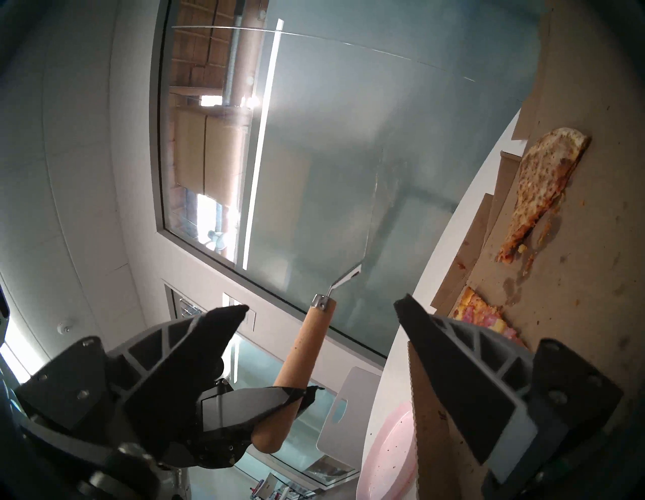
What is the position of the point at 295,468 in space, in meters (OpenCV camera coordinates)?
(-0.347, 3.418, 3.202)

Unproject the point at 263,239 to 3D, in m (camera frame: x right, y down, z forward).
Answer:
(-0.328, -0.032, 1.436)

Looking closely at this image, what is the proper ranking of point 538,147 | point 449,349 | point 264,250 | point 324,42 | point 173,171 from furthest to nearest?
1. point 173,171
2. point 264,250
3. point 324,42
4. point 538,147
5. point 449,349

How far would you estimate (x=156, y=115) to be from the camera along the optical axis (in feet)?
4.583

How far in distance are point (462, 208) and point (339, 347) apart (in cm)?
106.2

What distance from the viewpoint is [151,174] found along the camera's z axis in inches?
61.44

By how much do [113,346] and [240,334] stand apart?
184.1 cm

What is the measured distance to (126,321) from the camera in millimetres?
2459

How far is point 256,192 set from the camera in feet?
4.319

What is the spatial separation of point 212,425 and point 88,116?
89.39 inches

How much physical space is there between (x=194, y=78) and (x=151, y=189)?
81.2 cm

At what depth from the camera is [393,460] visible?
13.19 inches

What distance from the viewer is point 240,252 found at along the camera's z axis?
1.578m

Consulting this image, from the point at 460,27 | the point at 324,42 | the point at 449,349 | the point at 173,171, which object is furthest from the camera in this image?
the point at 173,171

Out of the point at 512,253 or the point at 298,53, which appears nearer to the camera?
the point at 512,253

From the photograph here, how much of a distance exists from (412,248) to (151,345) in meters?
1.102

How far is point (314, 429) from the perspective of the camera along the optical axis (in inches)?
92.67

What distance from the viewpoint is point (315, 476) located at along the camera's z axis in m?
3.067

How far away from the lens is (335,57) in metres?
0.868

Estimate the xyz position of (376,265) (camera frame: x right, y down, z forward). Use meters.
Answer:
(0.282, 0.102, 1.181)

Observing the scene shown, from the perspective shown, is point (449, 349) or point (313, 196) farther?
point (313, 196)

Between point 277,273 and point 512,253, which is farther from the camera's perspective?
point 277,273

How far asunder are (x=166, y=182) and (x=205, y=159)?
1.463 ft
